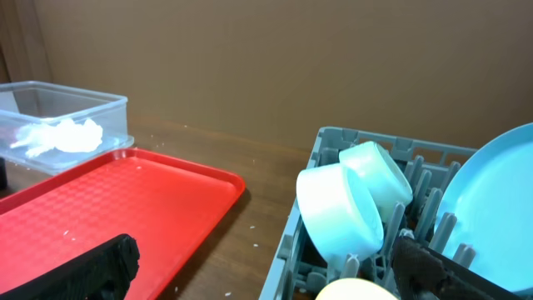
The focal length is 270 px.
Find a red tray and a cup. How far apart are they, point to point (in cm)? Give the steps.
Red tray: at (143, 194), depth ≈ 44.1 cm
Cup: at (339, 212), depth ≈ 25.4 cm
Offset in the image plane ≈ 26.8 cm
Depth offset = 44.1 - 25.4 = 18.7 cm
Straight-line distance = √(offset in the image plane² + depth offset²) = √(26.8² + 18.7²) = 32.7 cm
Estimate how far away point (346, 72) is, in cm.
55.1
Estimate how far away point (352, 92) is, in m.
0.561
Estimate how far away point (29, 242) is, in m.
0.332
